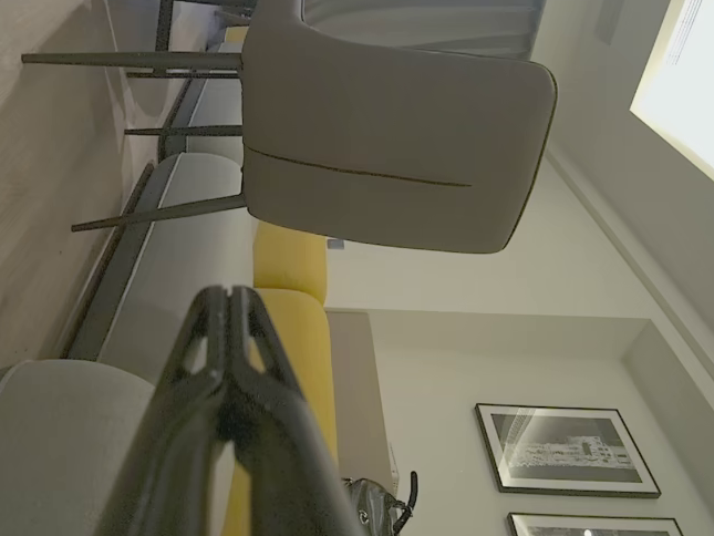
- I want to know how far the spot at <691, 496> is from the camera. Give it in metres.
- About 2.45 meters
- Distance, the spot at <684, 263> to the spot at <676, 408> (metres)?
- About 0.75 meters
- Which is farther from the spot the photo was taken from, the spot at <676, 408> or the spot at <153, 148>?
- The spot at <676, 408>
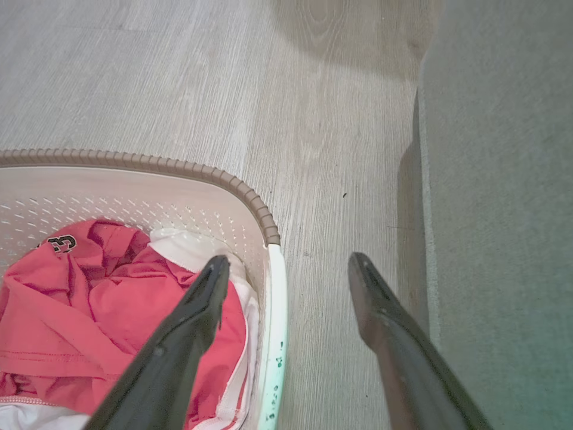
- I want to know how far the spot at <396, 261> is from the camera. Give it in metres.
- About 0.34 meters
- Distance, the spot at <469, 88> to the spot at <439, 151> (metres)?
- About 0.05 meters
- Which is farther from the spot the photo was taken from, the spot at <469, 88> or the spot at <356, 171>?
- The spot at <356, 171>
